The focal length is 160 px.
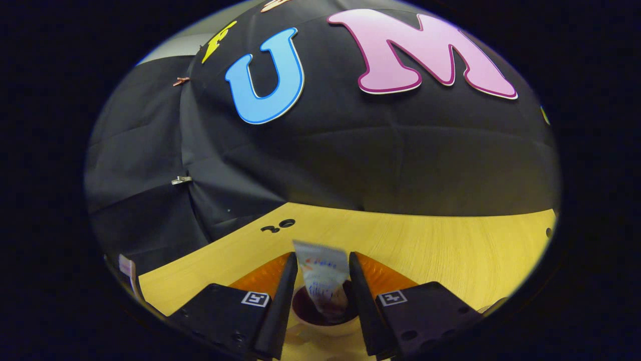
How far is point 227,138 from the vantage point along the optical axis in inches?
21.15

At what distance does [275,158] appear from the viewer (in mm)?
487

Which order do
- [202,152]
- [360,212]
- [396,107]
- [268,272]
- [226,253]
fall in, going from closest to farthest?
[268,272], [396,107], [226,253], [360,212], [202,152]

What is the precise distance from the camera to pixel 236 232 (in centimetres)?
42.6

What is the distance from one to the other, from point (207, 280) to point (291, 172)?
0.42m

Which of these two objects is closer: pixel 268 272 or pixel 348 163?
pixel 268 272

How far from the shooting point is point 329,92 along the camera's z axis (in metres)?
0.29

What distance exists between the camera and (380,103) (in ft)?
0.84

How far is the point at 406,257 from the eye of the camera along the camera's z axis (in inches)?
9.48

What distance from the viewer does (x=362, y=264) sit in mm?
111

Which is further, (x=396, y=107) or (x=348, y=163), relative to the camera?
(x=348, y=163)

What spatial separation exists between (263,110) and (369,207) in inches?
17.02

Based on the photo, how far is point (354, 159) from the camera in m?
0.36

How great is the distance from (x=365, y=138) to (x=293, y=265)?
0.977ft

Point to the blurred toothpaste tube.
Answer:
[323,281]

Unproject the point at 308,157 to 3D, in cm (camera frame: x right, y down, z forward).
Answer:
(-3.5, -8.3, 42.6)

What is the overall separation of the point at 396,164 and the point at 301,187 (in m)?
0.31

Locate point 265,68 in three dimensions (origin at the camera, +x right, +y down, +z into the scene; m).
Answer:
(-0.148, -0.353, 0.301)

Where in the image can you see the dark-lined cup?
(325, 323)
